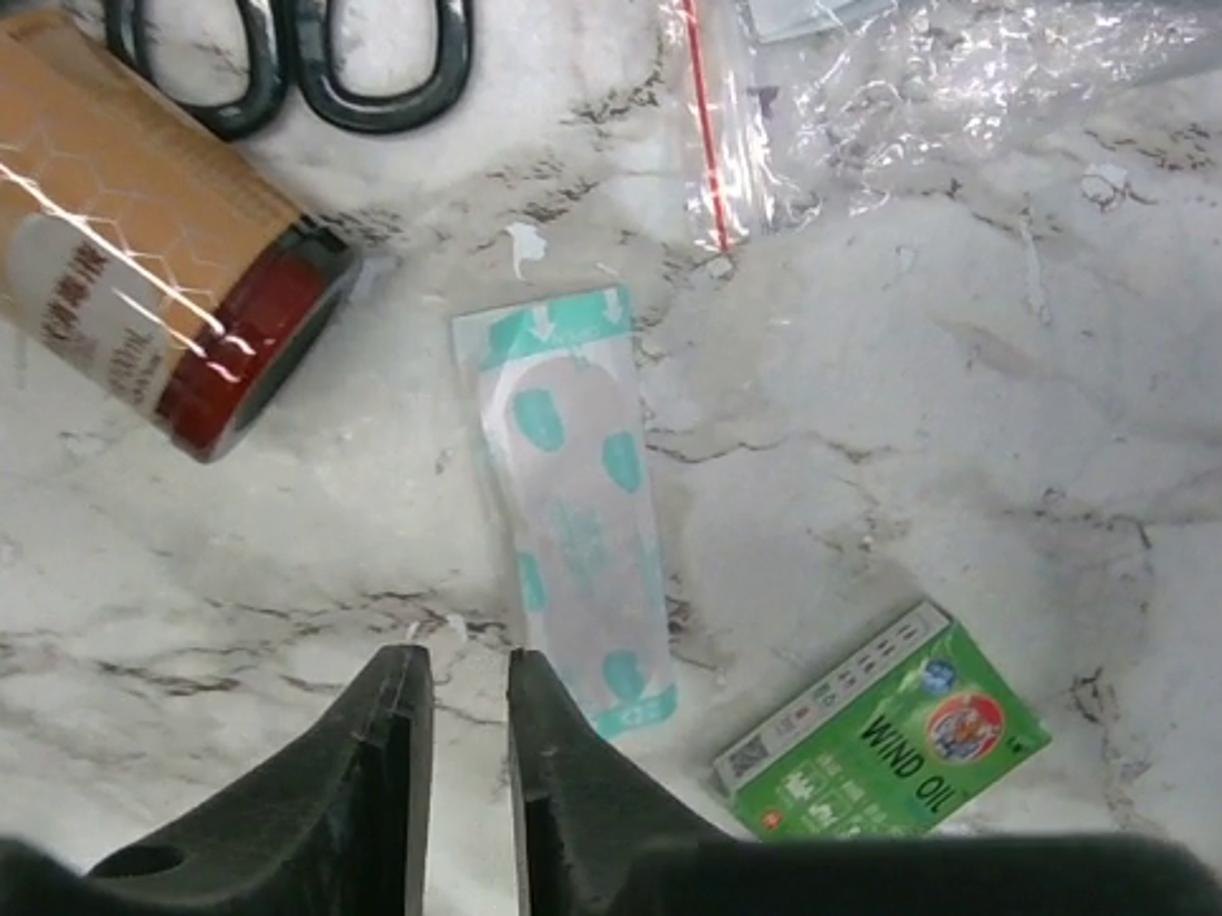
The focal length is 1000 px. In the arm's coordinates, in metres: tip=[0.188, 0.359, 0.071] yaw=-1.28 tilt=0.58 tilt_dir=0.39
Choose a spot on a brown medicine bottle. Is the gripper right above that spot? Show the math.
Brown medicine bottle: at (8, 153)
Going straight down, the gripper lands at: (495, 565)
Offset right in the picture ≈ -0.063 m
Offset up in the picture ≈ 0.076 m
Picture right, in the arm's axes = (cos(yaw), sin(yaw)) = (cos(-1.28), sin(-1.28)) = (0.287, -0.958)
Picture up, in the arm's axes = (-sin(yaw), cos(yaw)) = (0.958, 0.287)
Move = offset right · picture right + offset up · picture up = -0.063 · (0.287, -0.958) + 0.076 · (0.958, 0.287) = (0.055, 0.082) m
Target = tip + move = (0.188, 0.359) + (0.055, 0.082) = (0.243, 0.441) m
Distance to move = √(0.055² + 0.082²) = 0.099 m
Lined up (within 0.02 m)? 0.099 ≥ 0.02, so no
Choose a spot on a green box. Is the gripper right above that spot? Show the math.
Green box: at (914, 727)
Going straight down, the gripper lands at: (495, 565)
Offset right in the picture ≈ 0.080 m
Offset up in the picture ≈ -0.027 m
Picture right, in the arm's axes = (cos(yaw), sin(yaw)) = (cos(-1.28), sin(-1.28)) = (0.287, -0.958)
Picture up, in the arm's axes = (-sin(yaw), cos(yaw)) = (0.958, 0.287)
Move = offset right · picture right + offset up · picture up = 0.080 · (0.287, -0.958) + (-0.027) · (0.958, 0.287) = (-0.003, -0.084) m
Target = tip + move = (0.188, 0.359) + (-0.003, -0.084) = (0.185, 0.275) m
Distance to move = √((-0.003)² + (-0.084)²) = 0.084 m
Lined up (within 0.02 m)? 0.084 ≥ 0.02, so no
